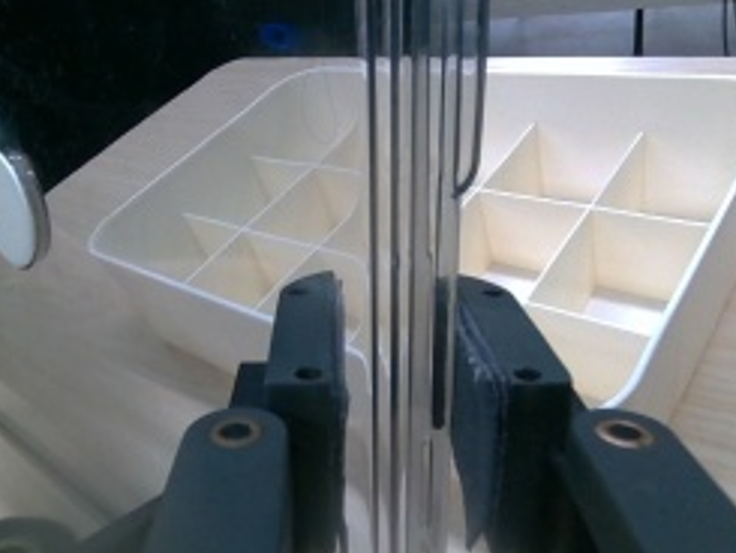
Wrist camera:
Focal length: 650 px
Estimate the camera's range to the spot at (410, 344). Roughly is fine. Tell me briefly.
Answer:
It's roughly 9 cm from the lens.
Estimate the camera's range to the spot at (605, 109). Roughly is fine. Tell me briefly.
Answer:
It's roughly 33 cm from the lens.
Estimate the camera's range to the spot at (536, 416). Roughly is fine. Tell me briefly.
Answer:
It's roughly 8 cm from the lens.
